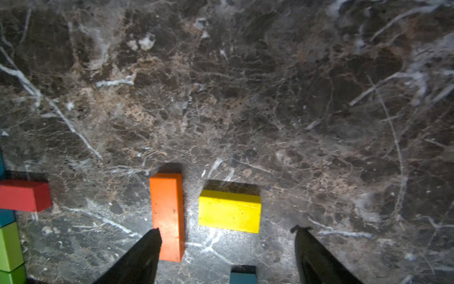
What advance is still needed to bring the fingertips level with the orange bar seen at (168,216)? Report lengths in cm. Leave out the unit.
5.3

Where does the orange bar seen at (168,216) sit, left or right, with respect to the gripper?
left

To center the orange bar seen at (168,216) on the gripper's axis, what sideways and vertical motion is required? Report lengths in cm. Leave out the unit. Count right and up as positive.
[-5.9, -4.6]

